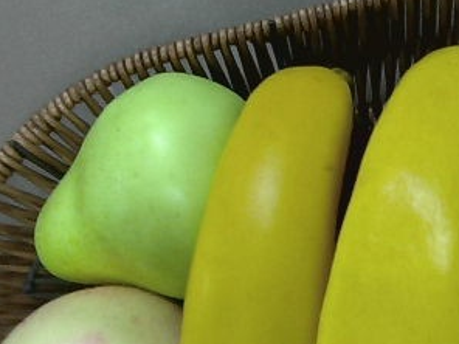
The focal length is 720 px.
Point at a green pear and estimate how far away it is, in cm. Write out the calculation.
Location: (120, 217)
Edges: (102, 283), (168, 72)
Size in the image = √((168 − 102)² + (283 − 72)²) = 221 px
Physical size ≈ 7.0 cm
Distance = focal length × physical size ÷ size in the image = 720 × 7.0 ÷ 221 = 22.8 cm
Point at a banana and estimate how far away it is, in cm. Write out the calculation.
Location: (262, 261)
Edges: (194, 258), (326, 278)
Size in the image = √((326 − 194)² + (278 − 258)²) = 134 px
Physical size ≈ 3.3 cm
Distance = focal length × physical size ÷ size in the image = 720 × 3.3 ÷ 134 = 17.7 cm
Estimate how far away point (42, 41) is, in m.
0.306
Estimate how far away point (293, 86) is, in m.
0.191
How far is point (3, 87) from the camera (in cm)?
30.3
